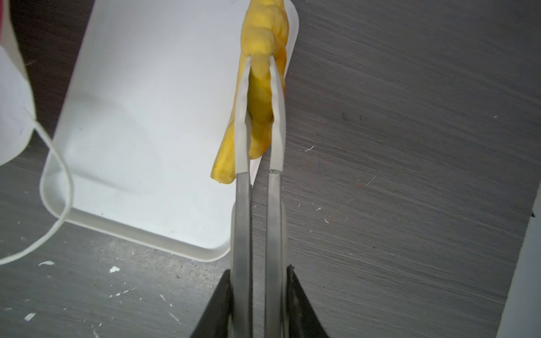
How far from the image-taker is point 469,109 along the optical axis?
25.5 cm

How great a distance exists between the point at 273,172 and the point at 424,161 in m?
0.271

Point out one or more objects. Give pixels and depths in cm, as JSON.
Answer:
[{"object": "tray", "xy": [146, 117], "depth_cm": 22.3}]

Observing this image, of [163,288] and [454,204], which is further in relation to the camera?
[454,204]

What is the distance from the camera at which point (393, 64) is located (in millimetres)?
247

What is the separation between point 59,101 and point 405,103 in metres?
0.423

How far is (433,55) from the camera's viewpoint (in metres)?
0.251

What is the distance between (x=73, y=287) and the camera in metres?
0.223

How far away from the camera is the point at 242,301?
68mm

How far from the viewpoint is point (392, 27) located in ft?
0.807

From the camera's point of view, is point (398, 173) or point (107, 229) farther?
point (398, 173)

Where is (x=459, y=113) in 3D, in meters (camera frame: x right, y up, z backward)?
(0.269, 0.072, -0.254)

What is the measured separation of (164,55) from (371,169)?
0.287 meters

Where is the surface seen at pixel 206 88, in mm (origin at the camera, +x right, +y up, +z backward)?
(-63, 92, -227)

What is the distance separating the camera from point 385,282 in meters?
0.250

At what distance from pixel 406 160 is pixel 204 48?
28.8 centimetres

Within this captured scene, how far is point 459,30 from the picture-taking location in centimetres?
25.3

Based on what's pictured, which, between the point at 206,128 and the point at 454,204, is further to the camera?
the point at 454,204
